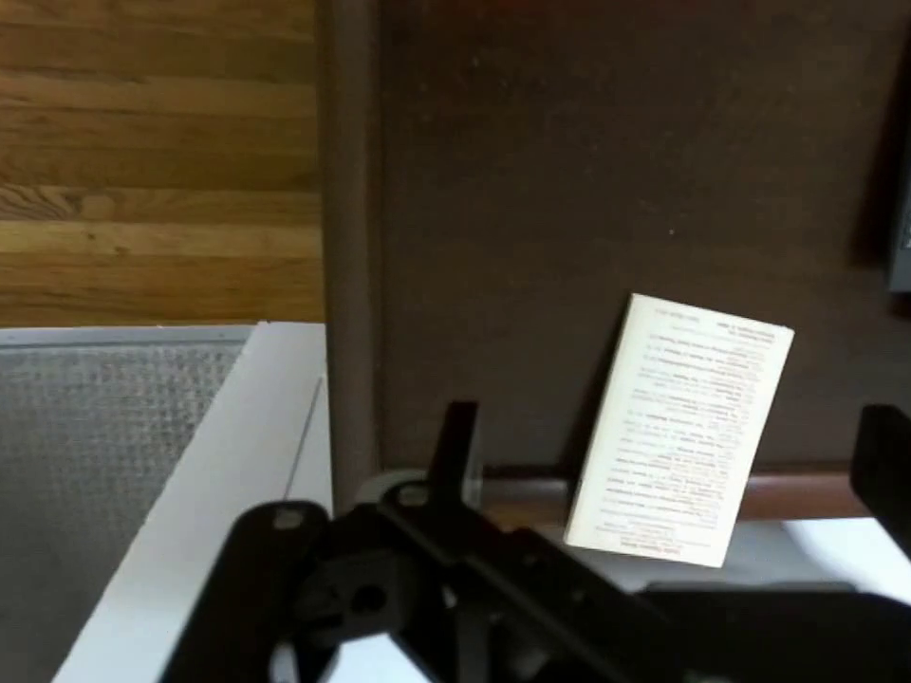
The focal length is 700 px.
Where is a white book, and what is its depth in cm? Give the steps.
Location: (699, 361)
Opposite edges: (643, 556), (713, 311)
Size in the image = √((713 − 643)² + (556 − 311)²) = 255 px
Physical size ≈ 18.6 cm
Distance = focal length × physical size ÷ size in the image = 700 × 18.6 ÷ 255 = 51.1 cm
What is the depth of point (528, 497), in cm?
51.0
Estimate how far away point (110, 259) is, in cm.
106.9
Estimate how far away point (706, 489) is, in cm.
51.1
